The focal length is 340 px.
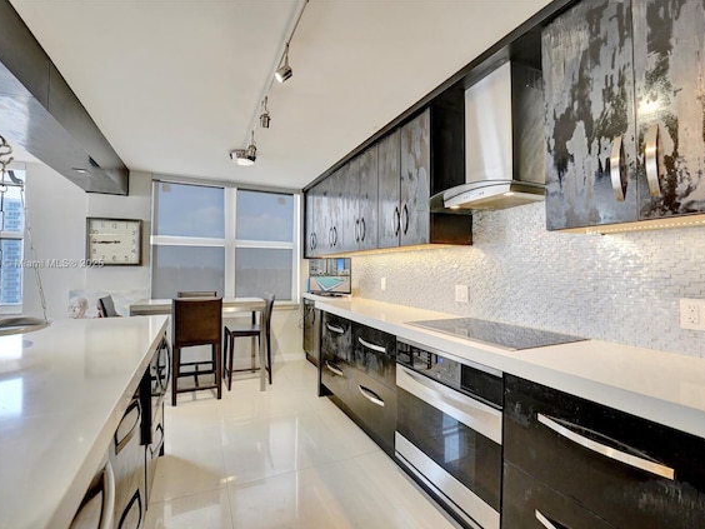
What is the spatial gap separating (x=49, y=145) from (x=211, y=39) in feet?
5.20

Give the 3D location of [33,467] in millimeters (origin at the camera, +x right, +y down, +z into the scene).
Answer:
(-501, 317, 525)

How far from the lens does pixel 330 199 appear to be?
3.86 meters

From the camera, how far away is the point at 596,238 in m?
1.58

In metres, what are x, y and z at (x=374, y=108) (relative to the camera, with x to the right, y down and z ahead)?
(0.15, -1.07, 2.36)

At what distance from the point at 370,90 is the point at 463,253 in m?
1.21

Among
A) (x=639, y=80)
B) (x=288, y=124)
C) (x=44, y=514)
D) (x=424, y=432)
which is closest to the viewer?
(x=44, y=514)

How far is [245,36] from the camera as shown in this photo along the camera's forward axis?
5.32ft

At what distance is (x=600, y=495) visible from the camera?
102 centimetres

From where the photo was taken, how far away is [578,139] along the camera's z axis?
54.3 inches

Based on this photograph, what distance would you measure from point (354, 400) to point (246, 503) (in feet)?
3.27

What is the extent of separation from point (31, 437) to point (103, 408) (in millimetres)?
147

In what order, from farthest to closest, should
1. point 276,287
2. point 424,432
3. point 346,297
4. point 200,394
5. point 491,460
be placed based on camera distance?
1. point 276,287
2. point 346,297
3. point 200,394
4. point 424,432
5. point 491,460

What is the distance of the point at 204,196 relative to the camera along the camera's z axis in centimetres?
432

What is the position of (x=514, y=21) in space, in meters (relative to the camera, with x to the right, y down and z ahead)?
(0.72, -1.08, 1.55)

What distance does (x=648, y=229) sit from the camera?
142 centimetres

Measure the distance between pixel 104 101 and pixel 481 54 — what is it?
2.35 meters

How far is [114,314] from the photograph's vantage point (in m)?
3.17

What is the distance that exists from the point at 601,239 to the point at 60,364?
2.15 metres

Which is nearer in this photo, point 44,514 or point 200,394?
point 44,514

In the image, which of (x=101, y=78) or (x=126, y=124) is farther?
(x=126, y=124)

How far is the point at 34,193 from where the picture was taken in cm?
370

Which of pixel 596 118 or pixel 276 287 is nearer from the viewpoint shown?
pixel 596 118
